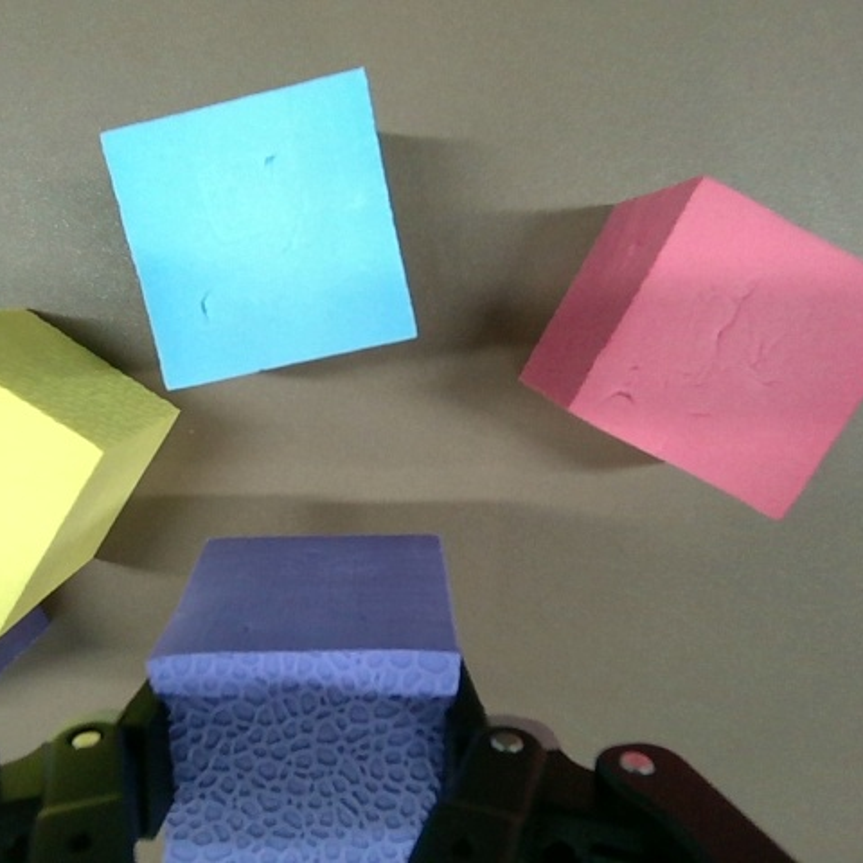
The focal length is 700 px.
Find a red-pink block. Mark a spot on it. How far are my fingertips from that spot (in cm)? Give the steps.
Where the fingertips would meet: at (314, 702), depth ~ 16.4 cm
Red-pink block: at (714, 337), depth ~ 15.8 cm
Forward = object depth - fingertip depth = 15.8 - 16.4 = -0.6 cm
Right of the fingertips ~ 9.2 cm
Down from the fingertips ~ -8.6 cm
Total distance = sqrt(forward**2 + right**2 + down**2) = sqrt((-0.6)**2 + 9.2**2 + (-8.6)**2) = 12.6 cm
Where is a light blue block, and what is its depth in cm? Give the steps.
Position in the image: (254, 196)
Edge pixels: (231, 100), (296, 362)
Apparent span = sqrt((296 - 231)**2 + (362 - 100)**2) = 270 px
Real span ~ 5.9 cm
Distance = focal length * real span / apparent span = 700 * 5.9 / 270 = 15.3 cm
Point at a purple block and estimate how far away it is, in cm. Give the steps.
Position in the image: (306, 657)
Edge pixels: (164, 699), (452, 699)
Apparent span = 452 - 164 = 288 px
Real span ~ 5.4 cm
Distance = focal length * real span / apparent span = 700 * 5.4 / 288 = 13.1 cm
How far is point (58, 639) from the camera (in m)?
0.246
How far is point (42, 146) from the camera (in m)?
0.212
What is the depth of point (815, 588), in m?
0.231
